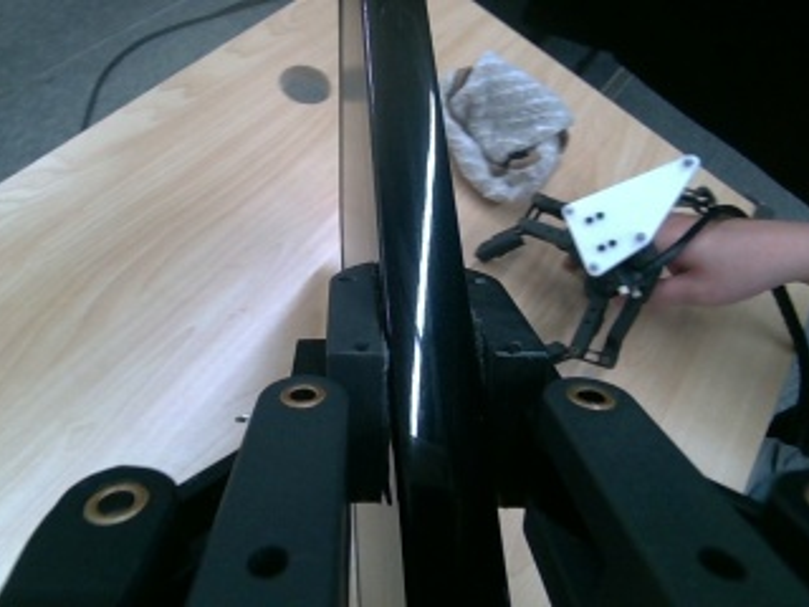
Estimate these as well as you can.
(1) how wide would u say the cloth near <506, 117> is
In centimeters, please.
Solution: I'd say 12.5 cm.
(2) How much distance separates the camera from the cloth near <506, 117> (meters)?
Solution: About 0.484 m.
